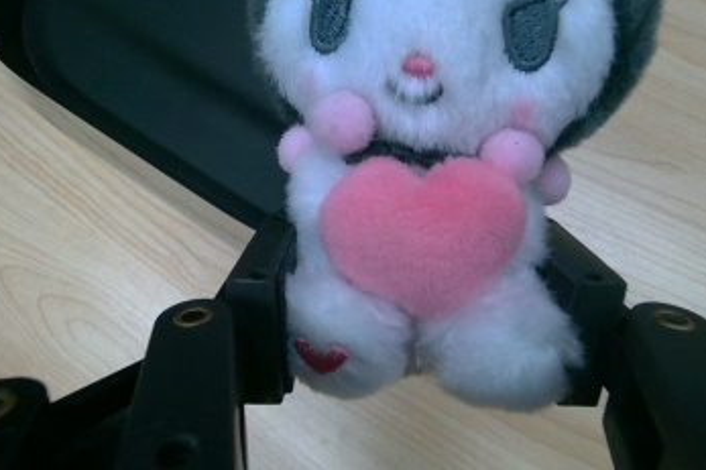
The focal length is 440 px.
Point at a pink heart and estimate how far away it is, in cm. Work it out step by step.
Location: (422, 230)
Opposite edges: (324, 238), (519, 238)
Span in pixels = 519 − 324 = 195 px
Real span ≈ 2.7 cm
Distance from the camera = focal length × real span ÷ span in pixels = 440 × 2.7 ÷ 195 = 6.1 cm
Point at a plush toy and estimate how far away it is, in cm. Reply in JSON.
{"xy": [444, 80], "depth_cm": 5.8}
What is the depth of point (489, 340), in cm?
6.1
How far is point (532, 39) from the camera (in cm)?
5.6
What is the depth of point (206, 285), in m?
0.222
